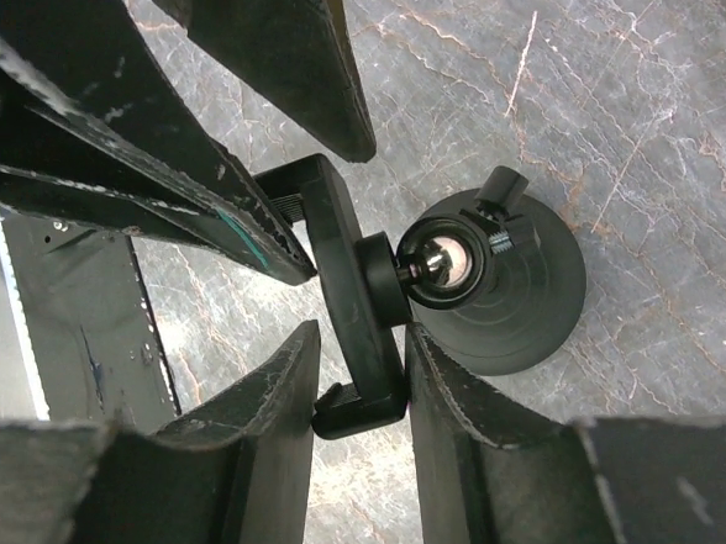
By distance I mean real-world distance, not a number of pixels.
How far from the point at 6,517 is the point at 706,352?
0.31 m

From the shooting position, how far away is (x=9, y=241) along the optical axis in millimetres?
415

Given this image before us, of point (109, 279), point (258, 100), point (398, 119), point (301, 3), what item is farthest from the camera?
point (109, 279)

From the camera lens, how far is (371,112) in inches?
12.86

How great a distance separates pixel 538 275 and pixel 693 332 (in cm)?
8.8

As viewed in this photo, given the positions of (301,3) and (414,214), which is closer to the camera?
(301,3)

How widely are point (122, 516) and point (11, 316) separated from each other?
1.528 feet

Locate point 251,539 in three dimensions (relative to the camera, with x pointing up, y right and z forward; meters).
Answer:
(-0.036, -0.015, 0.065)

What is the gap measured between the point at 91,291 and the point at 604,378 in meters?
0.37

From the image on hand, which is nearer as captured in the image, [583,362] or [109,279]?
[583,362]

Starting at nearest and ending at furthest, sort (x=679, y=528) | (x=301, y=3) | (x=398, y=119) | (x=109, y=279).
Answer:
1. (x=679, y=528)
2. (x=301, y=3)
3. (x=398, y=119)
4. (x=109, y=279)

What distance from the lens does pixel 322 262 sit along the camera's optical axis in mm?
127

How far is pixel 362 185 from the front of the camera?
1.066 feet

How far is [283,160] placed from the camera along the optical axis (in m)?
0.34

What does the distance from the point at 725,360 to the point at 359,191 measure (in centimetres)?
23.3

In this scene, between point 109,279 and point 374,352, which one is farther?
point 109,279

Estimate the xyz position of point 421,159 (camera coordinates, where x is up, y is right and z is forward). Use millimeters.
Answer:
(73, 38, 314)

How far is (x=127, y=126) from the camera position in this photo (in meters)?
0.08

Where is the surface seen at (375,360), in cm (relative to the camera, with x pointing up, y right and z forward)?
(-2.3, 0.3, 12.3)

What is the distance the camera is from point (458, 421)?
7.7 cm

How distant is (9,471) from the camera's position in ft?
0.11

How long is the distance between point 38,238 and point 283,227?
1.219 ft

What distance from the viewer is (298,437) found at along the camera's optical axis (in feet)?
0.31
